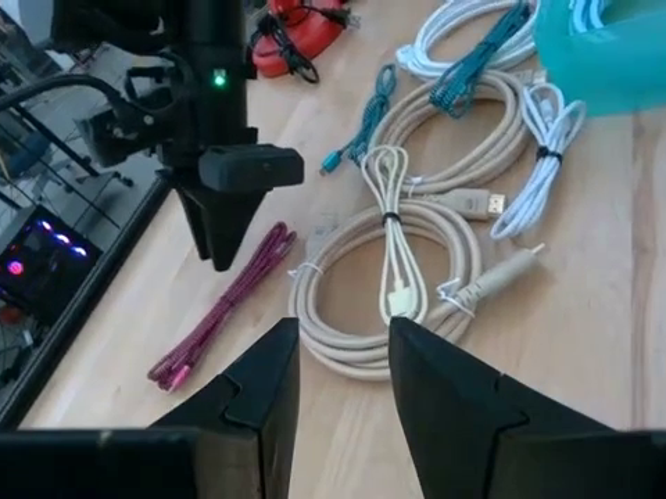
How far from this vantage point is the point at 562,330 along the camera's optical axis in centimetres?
23.6

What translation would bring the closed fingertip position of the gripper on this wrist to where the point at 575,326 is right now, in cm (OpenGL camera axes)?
(12.0, -1.9, -12.5)

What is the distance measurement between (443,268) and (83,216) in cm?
311.0

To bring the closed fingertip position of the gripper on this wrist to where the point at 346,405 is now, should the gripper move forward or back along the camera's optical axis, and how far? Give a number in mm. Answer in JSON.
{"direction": "forward", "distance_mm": 157}

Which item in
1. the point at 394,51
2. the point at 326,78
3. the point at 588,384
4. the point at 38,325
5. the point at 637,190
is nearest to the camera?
the point at 588,384

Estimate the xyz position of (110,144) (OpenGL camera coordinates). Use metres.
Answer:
(-0.132, 0.062, -0.256)

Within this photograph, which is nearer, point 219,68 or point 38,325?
point 219,68

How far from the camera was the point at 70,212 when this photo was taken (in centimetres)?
296.1

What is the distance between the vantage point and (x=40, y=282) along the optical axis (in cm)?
216.4

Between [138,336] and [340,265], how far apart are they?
0.711 feet

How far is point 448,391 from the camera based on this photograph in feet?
0.238

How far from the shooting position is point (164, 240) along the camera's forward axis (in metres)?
0.502

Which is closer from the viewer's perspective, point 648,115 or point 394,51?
point 648,115

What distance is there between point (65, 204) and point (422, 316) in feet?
11.382

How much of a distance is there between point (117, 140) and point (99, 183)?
3.190 metres

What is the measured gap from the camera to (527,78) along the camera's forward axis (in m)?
0.360

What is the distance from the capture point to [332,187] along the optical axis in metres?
0.406

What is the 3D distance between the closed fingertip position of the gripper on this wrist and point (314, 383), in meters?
0.190

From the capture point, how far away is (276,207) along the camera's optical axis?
0.430 m

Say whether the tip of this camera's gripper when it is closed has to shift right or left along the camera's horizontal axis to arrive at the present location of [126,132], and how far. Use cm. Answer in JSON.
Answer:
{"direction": "left", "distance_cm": 12.5}

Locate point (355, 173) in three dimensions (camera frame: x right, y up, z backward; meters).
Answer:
(0.019, 0.067, -0.402)

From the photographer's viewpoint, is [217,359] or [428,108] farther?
[428,108]

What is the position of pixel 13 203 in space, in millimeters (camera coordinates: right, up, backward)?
(-1952, 285, -2585)

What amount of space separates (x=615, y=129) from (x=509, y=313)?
5.67 inches

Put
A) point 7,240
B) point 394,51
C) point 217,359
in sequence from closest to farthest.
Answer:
point 217,359, point 394,51, point 7,240

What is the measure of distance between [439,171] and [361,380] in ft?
0.567

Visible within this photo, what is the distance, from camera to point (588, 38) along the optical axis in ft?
0.886
